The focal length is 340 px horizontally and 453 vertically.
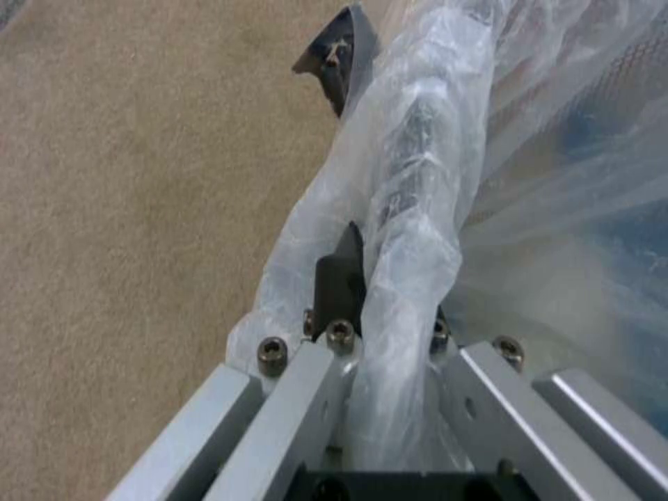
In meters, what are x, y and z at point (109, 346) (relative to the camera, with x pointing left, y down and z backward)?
(0.253, 0.081, -0.379)

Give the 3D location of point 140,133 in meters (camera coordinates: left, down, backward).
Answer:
(0.250, -0.115, -0.434)

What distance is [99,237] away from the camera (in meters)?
0.40

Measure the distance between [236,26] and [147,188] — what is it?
0.734 feet

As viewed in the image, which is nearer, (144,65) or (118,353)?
(118,353)

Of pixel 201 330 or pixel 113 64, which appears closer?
pixel 201 330

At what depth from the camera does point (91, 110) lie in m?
0.43

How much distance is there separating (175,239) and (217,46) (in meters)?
0.22

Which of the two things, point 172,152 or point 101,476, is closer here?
point 101,476

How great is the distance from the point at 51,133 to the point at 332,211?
455mm

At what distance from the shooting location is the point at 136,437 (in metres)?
0.36

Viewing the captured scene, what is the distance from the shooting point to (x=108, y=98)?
1.441 feet

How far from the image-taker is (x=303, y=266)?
15.6cm

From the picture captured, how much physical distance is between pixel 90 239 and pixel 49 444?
172mm

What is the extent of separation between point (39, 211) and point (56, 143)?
69 mm

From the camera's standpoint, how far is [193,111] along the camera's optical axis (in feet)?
1.48

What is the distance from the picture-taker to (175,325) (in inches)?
15.44

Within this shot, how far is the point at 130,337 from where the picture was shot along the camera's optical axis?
1.259ft

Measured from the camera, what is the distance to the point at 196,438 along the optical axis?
2.80 inches

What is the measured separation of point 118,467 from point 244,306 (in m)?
0.18

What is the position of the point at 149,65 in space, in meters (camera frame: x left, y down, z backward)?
(0.250, -0.191, -0.456)
